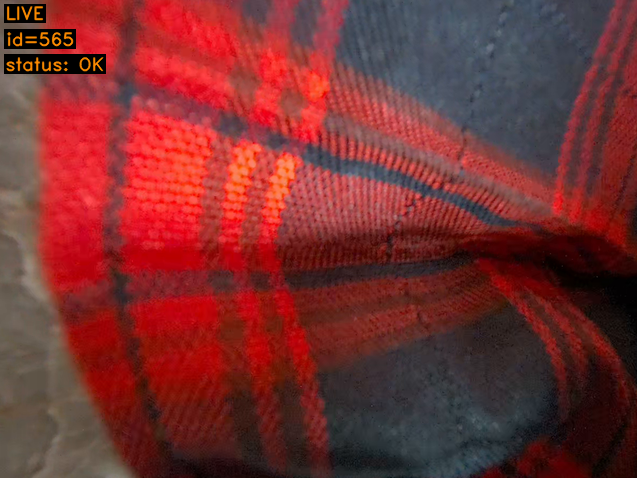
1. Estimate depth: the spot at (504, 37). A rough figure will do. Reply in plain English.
The spot at (504, 37) lies at roughly 5 centimeters from the camera.
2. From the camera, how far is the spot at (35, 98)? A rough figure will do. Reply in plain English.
The distance from the camera to the spot at (35, 98) is 7 centimeters.
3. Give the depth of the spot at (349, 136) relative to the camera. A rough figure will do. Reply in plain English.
The estimated depth of the spot at (349, 136) from the camera is 6 centimeters.
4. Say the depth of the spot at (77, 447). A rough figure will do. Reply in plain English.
The spot at (77, 447) sits 7 centimeters from the camera.
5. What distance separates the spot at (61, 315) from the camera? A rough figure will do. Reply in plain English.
The camera's distance to the spot at (61, 315) comes out to 7 centimeters.
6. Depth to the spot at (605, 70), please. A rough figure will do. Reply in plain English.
The range from the camera to the spot at (605, 70) is 6 centimeters.
